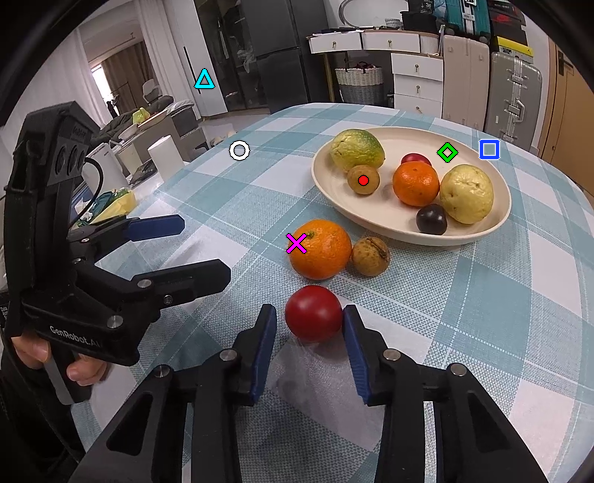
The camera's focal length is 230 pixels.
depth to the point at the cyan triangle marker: 85.1 inches
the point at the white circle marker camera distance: 13.9 inches
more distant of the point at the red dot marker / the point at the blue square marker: The point at the blue square marker
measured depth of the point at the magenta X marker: 5.8 inches
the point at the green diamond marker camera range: 9.1 inches
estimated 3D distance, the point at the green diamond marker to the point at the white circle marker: 12.8 inches
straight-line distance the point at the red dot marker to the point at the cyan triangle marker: 134.5 inches
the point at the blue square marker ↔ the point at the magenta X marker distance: 14.8 inches
